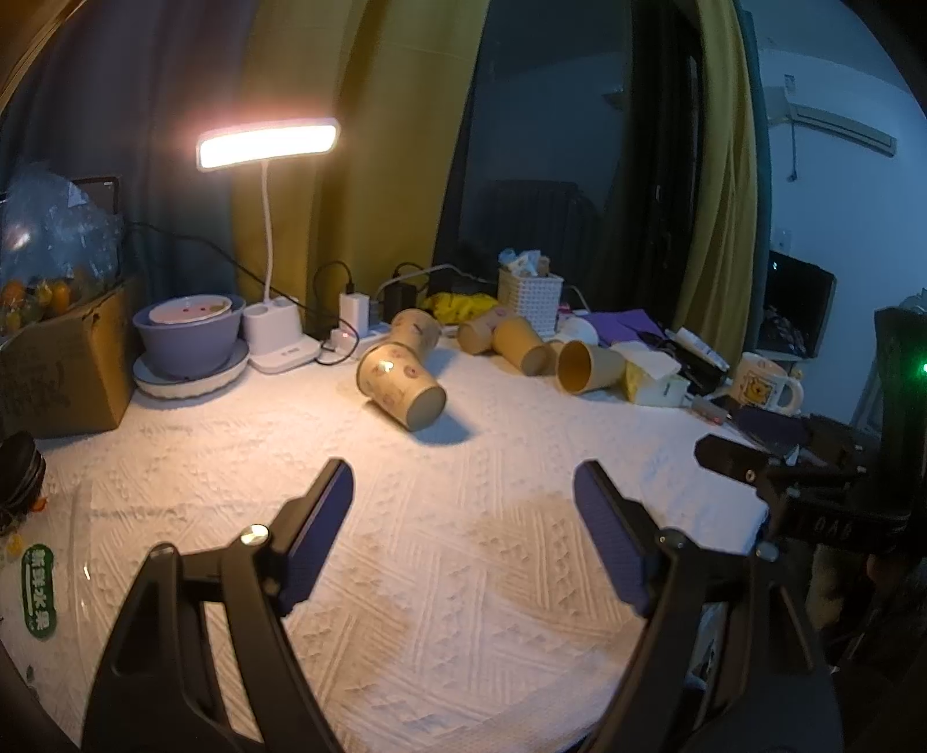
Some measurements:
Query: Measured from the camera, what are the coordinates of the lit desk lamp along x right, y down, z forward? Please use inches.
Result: (-7.7, -9.2, 10.4)
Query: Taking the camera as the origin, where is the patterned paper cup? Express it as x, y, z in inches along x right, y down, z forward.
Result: (-2.3, 0.3, 13.6)
